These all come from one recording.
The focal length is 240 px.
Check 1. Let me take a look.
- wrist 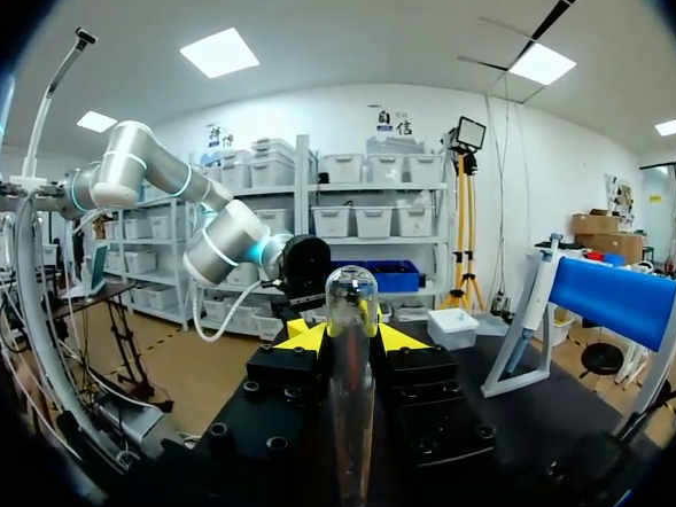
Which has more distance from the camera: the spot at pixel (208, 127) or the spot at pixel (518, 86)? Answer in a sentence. Between the spot at pixel (518, 86) and the spot at pixel (208, 127), the greater distance from the camera belongs to the spot at pixel (208, 127).
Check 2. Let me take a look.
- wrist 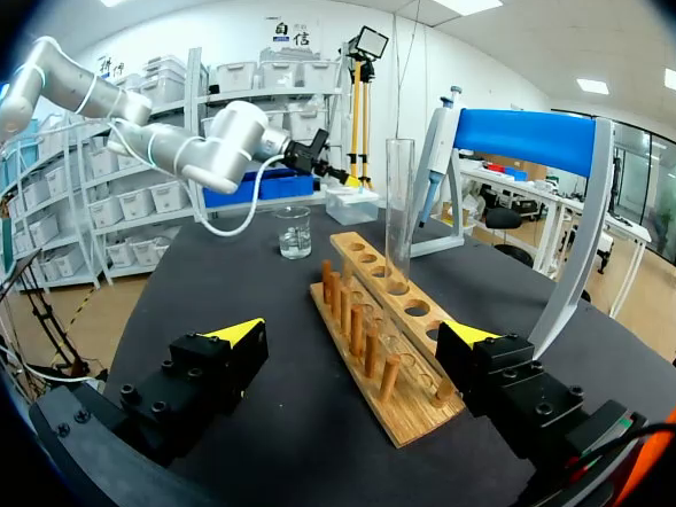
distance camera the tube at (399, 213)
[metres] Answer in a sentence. In camera coordinates, the tube at (399, 213) has a depth of 0.17 m.
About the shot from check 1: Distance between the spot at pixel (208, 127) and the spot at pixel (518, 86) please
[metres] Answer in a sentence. The spot at pixel (208, 127) and the spot at pixel (518, 86) are 3.74 m apart.
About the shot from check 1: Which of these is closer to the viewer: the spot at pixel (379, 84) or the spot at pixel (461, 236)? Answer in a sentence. Of the spot at pixel (379, 84) and the spot at pixel (461, 236), nearest the camera position is the spot at pixel (461, 236).
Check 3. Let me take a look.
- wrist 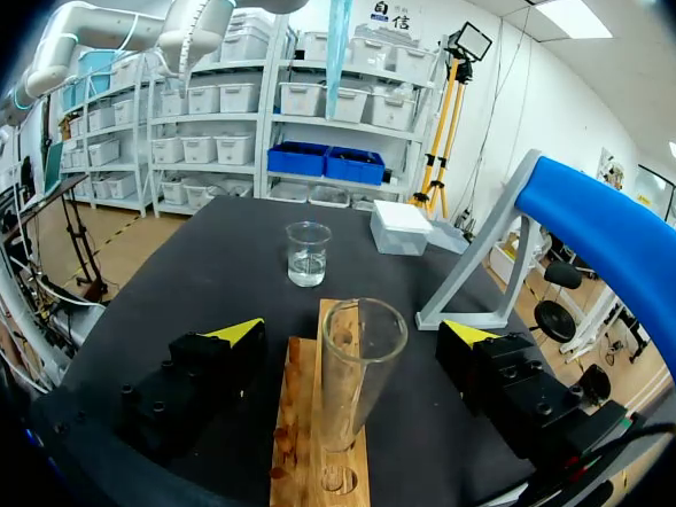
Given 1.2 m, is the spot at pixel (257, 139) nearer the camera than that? No
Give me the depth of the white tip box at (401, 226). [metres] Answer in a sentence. The distance between the lens and the white tip box at (401, 226) is 0.45 m.
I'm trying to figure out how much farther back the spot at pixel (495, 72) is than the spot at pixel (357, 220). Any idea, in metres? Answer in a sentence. Relative to the spot at pixel (357, 220), the spot at pixel (495, 72) is further back by 0.93 m.
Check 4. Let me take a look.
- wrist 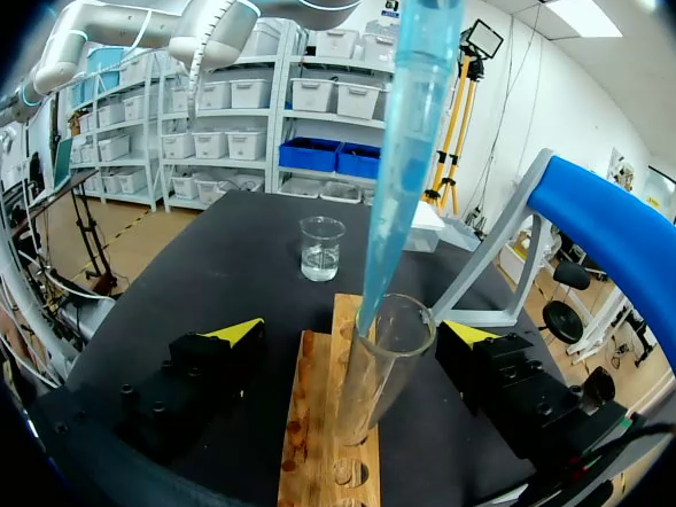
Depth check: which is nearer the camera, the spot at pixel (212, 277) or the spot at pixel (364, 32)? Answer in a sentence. Of the spot at pixel (212, 277) and the spot at pixel (364, 32), the camera is closer to the spot at pixel (212, 277).
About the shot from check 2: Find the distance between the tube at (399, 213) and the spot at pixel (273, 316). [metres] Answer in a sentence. The distance from the tube at (399, 213) to the spot at pixel (273, 316) is 0.21 m.
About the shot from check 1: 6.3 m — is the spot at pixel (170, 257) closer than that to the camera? Yes
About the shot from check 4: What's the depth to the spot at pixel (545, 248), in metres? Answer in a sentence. The estimated depth of the spot at pixel (545, 248) from the camera is 1.92 m.
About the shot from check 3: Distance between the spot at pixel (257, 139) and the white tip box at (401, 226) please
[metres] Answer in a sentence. The estimated distance from the white tip box at (401, 226) to the spot at pixel (257, 139) is 1.54 m.
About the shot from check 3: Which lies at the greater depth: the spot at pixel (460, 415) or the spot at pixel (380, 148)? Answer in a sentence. Out of the spot at pixel (460, 415) and the spot at pixel (380, 148), the one further from the camera is the spot at pixel (380, 148).
